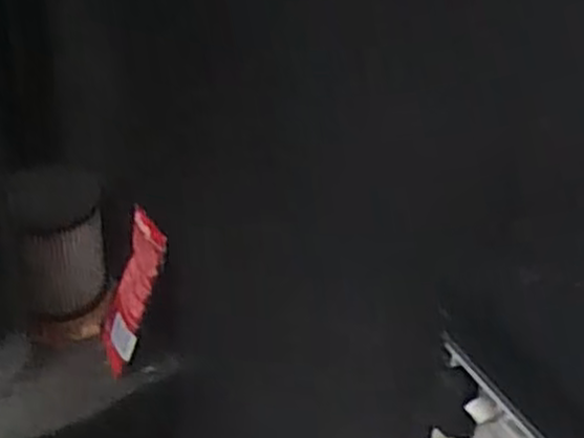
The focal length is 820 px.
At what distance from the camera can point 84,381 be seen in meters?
0.75

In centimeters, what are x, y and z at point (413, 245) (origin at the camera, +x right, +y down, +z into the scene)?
(9.2, 2.0, 61.9)

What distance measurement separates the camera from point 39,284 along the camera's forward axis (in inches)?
31.53

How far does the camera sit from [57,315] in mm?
835

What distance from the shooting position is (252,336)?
802 millimetres

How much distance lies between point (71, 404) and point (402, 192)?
1.278 ft

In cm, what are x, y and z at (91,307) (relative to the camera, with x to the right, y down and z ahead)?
(-21.4, 9.5, 87.2)

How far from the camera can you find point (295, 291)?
72.9 cm

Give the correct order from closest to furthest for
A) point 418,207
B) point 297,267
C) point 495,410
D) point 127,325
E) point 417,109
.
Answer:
point 495,410 < point 417,109 < point 418,207 < point 297,267 < point 127,325

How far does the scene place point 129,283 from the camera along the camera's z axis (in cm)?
77.2

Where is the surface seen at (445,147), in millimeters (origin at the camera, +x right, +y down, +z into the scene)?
(86, -40, 458)

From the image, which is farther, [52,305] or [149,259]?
[52,305]

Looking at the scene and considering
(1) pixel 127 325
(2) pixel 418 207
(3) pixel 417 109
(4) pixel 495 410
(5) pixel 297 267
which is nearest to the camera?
(4) pixel 495 410

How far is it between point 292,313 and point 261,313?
0.107ft

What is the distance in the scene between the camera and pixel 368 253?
25.28 inches

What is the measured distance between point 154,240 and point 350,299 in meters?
0.18

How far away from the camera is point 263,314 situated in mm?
776

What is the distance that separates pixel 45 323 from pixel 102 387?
0.394 ft

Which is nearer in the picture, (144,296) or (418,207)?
(418,207)

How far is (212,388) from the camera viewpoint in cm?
83.8

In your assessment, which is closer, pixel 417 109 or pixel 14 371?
pixel 417 109

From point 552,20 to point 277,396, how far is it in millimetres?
651

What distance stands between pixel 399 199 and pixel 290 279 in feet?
0.69
